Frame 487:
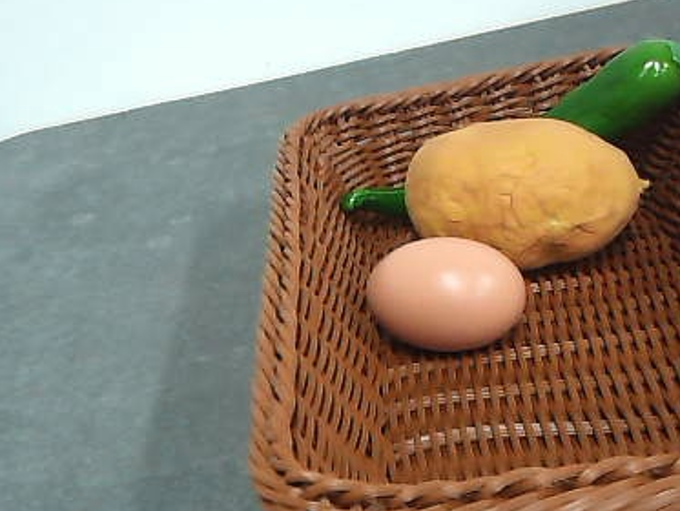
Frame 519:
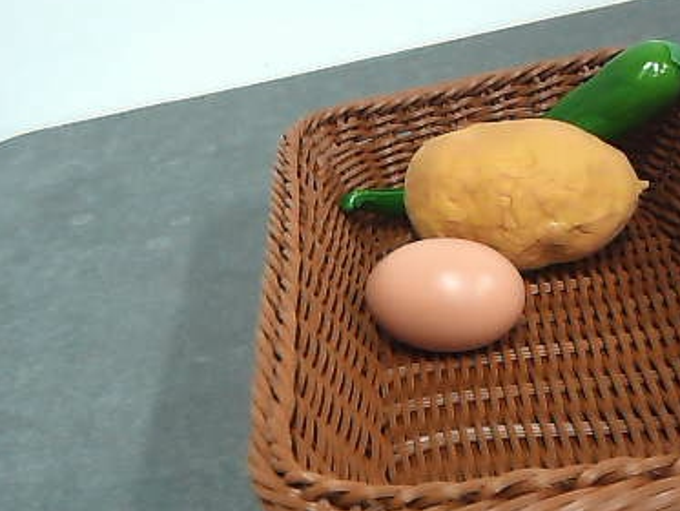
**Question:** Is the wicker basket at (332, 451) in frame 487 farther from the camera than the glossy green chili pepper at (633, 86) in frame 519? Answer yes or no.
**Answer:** No.

